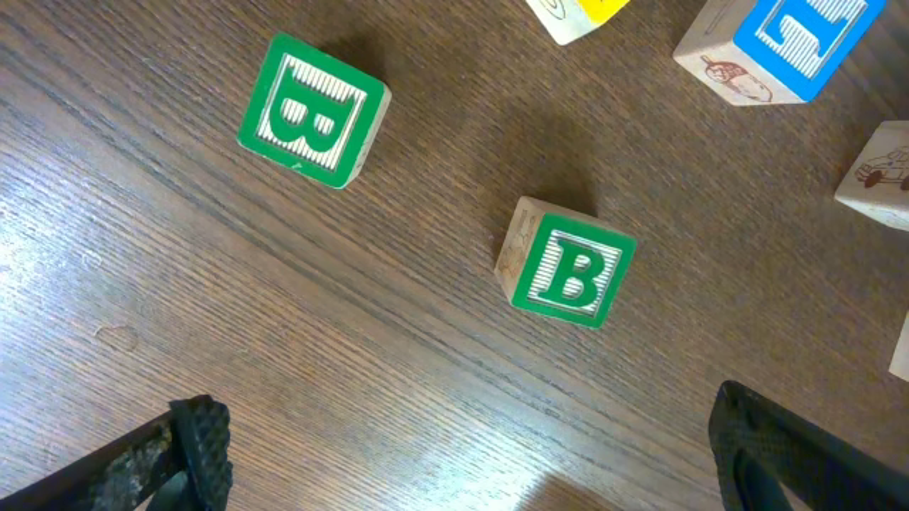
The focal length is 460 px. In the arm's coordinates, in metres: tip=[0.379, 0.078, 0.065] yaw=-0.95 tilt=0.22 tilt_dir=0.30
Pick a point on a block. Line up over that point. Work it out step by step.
Block: at (320, 101)
Going straight down, the gripper lands at: (438, 300)
Offset right in the picture ≈ -0.032 m
Offset up in the picture ≈ 0.066 m
Picture right, in the arm's axes = (cos(yaw), sin(yaw)) = (cos(-0.95), sin(-0.95)) = (0.582, -0.813)
Picture up, in the arm's axes = (-sin(yaw), cos(yaw)) = (0.813, 0.582)
Move = offset right × picture right + offset up × picture up = -0.032 × (0.582, -0.813) + 0.066 × (0.813, 0.582) = (0.035, 0.064) m
Target = tip + move = (0.379, 0.078) + (0.035, 0.064) = (0.414, 0.142) m
Length of the move = √(0.035² + 0.064²) = 0.073 m
Lined up before the move (within 0.02 m)? 0.073 ≥ 0.02, so no
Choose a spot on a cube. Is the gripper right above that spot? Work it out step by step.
Cube: at (764, 48)
Going straight down, the gripper lands at: (438, 300)
Offset right in the picture ≈ 0.085 m
Offset up in the picture ≈ 0.081 m
Picture right, in the arm's axes = (cos(yaw), sin(yaw)) = (cos(-0.95), sin(-0.95)) = (0.582, -0.813)
Picture up, in the arm's axes = (-sin(yaw), cos(yaw)) = (0.813, 0.582)
Move = offset right × picture right + offset up × picture up = 0.085 × (0.582, -0.813) + 0.081 × (0.813, 0.582) = (0.115, -0.022) m
Target = tip + move = (0.379, 0.078) + (0.115, -0.022) = (0.494, 0.056) m
Length of the move = √(0.115² + (-0.022)²) = 0.117 m
Lined up (within 0.02 m)? 0.117 ≥ 0.02, so no
